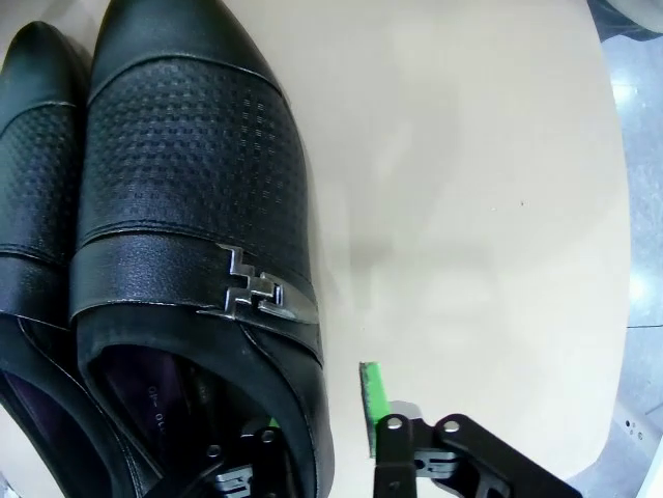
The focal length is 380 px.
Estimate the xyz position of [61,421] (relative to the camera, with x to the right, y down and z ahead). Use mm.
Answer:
(-118, 72, 123)

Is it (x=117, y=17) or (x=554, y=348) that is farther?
(x=554, y=348)

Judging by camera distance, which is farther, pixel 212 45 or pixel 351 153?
pixel 351 153

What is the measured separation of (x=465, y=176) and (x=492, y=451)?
130 millimetres

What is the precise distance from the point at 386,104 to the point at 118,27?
0.430ft

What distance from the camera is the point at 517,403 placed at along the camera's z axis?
0.201 m

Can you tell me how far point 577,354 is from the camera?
0.194 m

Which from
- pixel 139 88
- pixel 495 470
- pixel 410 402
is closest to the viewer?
pixel 495 470

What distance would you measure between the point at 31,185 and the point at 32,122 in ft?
0.110

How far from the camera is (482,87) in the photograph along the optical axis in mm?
163

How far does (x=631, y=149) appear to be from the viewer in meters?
0.976

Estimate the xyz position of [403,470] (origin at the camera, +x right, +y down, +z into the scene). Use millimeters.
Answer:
(17, 52, 80)

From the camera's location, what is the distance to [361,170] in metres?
0.175

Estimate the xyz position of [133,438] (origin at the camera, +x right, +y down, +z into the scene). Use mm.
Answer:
(-74, 68, 116)

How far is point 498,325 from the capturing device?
19.0 centimetres

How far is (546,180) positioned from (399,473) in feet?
0.531

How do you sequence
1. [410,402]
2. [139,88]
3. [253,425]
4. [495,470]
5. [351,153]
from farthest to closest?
[410,402] > [351,153] > [139,88] > [253,425] > [495,470]

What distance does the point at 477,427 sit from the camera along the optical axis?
9.3cm

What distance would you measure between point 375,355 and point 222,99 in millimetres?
145

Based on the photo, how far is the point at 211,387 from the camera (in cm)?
11.6

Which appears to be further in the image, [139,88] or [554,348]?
[554,348]

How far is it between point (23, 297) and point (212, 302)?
77mm

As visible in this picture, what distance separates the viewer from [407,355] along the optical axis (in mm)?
195
